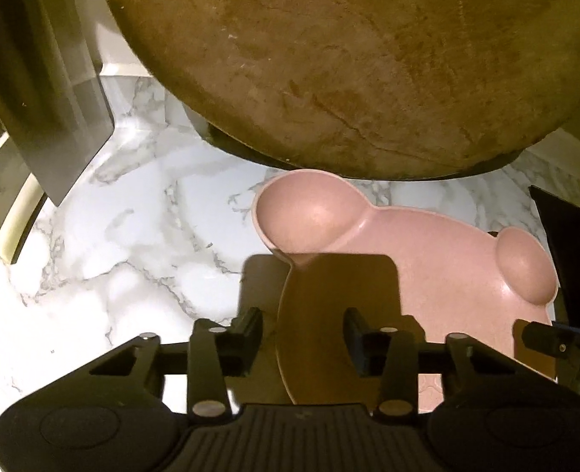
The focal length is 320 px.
| the marble counter seen at 115,253 depth value | 18.1 cm. |
| nearest to cam (the point at 398,49|the point at 524,129) | The point at 398,49. |
| proximity winner the point at 236,123 vs the point at 199,119 | The point at 236,123. |
| viewer distance to the point at 272,283 | 18.9 cm. |
| the point at 488,401 observed depth | 5.3 cm. |
| the point at 375,437 ↔ the marble counter seen at 115,253 distance | 18.5 cm. |
| range the point at 236,123 to the point at 398,49 | 10.5 cm. |
